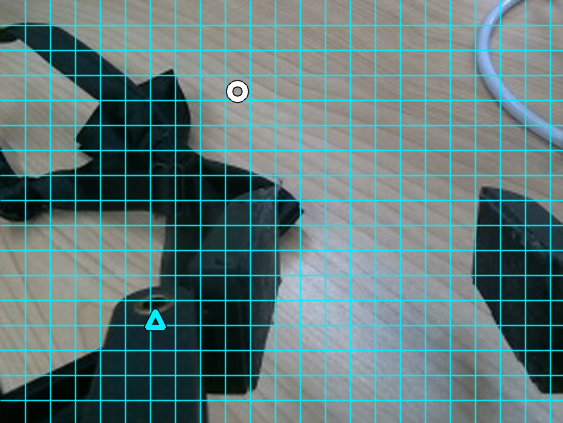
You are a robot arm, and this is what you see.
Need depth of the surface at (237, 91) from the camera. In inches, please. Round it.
8 inches.
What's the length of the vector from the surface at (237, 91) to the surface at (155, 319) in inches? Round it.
6 inches.
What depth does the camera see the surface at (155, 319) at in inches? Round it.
3 inches.
